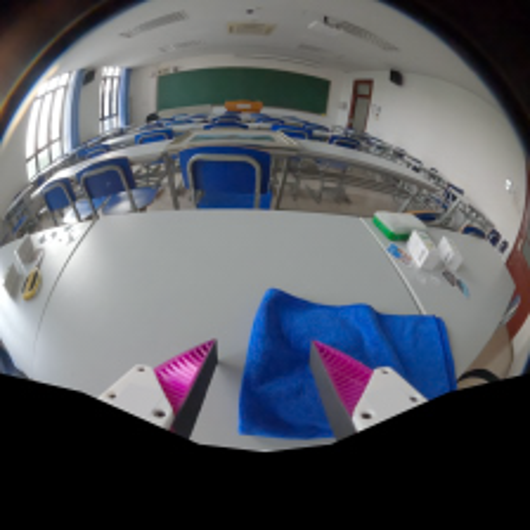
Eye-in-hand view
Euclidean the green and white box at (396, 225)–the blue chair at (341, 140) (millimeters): 1738
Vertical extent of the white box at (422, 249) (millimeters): 49
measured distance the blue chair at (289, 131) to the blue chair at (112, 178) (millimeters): 1484
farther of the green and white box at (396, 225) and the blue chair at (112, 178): blue chair
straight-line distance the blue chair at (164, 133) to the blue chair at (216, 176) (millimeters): 1234
